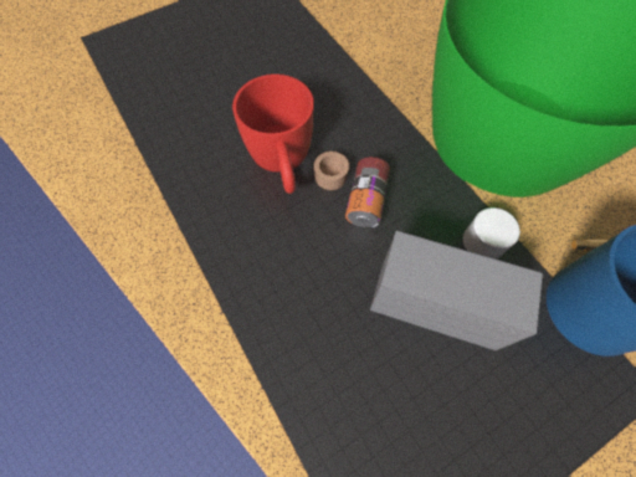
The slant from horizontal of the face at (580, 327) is 90 deg.
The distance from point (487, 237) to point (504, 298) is 7.7 cm.
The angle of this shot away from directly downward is 25 deg.
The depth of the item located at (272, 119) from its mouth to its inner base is 6.2 cm.
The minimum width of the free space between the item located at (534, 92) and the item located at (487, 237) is 2.9 cm.
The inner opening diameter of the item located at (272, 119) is 7.0 cm.
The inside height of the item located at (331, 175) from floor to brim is 1.7 cm.
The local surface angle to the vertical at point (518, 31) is 12 deg.
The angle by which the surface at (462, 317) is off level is 89 deg.
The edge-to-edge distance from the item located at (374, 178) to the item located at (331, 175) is 0.8 cm.
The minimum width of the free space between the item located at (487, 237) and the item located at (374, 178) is 8.3 cm.
